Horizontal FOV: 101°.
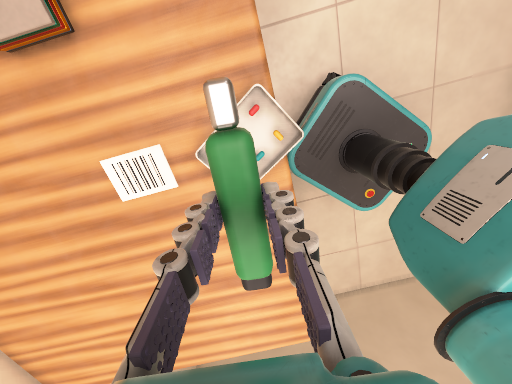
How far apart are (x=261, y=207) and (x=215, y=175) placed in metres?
0.04

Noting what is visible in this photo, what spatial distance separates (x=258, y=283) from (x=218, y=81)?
14.9 centimetres

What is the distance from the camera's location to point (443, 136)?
1.17 meters

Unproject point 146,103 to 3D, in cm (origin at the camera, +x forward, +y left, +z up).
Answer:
(32.9, 17.1, 13.8)

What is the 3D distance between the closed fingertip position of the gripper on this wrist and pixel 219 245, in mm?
316

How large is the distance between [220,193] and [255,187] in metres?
0.02

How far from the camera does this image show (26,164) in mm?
358

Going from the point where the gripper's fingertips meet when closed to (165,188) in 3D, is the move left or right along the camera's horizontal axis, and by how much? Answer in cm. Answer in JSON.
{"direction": "left", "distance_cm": 15.5}

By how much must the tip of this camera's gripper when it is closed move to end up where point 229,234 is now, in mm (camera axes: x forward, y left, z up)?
(4, 9, -17)

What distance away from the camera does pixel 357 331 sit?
52.86 inches

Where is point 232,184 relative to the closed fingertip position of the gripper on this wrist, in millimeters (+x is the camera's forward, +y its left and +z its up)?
(-13, 5, 18)

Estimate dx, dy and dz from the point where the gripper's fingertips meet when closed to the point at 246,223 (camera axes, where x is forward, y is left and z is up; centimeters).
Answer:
(-0.1, -0.3, -0.8)

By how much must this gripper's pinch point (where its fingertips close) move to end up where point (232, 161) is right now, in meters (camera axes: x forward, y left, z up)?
(-0.018, 0.005, 0.032)

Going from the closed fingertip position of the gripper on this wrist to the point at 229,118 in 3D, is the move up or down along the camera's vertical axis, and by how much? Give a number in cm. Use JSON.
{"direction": "up", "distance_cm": 5.8}

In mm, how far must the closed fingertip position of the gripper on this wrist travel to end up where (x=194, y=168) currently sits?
252

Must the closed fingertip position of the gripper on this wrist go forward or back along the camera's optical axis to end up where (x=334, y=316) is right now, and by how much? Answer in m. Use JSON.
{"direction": "back", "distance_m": 0.088}

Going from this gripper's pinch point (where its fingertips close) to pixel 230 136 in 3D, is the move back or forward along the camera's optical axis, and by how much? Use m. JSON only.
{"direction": "back", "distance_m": 0.021}

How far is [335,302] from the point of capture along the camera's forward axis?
7.0cm

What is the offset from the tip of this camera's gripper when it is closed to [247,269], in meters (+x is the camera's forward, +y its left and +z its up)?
(0.014, -0.003, -0.046)

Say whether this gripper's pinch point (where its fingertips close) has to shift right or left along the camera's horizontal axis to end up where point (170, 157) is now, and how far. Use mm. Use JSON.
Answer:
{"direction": "left", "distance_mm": 138}
